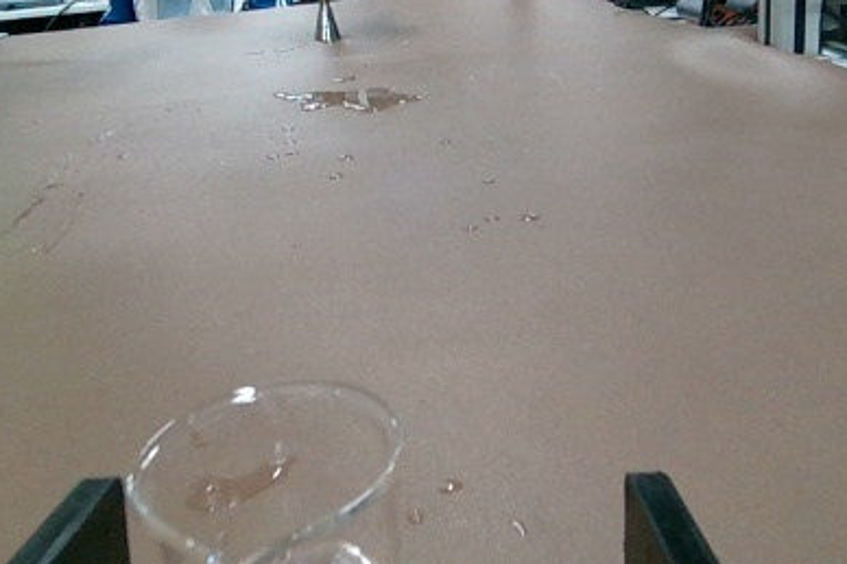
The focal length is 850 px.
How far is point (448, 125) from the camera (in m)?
0.64
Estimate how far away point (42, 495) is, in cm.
24.3
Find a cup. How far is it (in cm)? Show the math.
Location: (263, 490)
Edge pixels: (161, 548), (398, 537)
Size in the image = √((398 - 161)² + (548 - 537)²) = 237 px
Actual size ≈ 6.1 cm
Distance from the camera = focal length × actual size / size in the image = 850 × 6.1 / 237 = 21.9 cm
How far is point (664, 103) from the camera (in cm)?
64.4
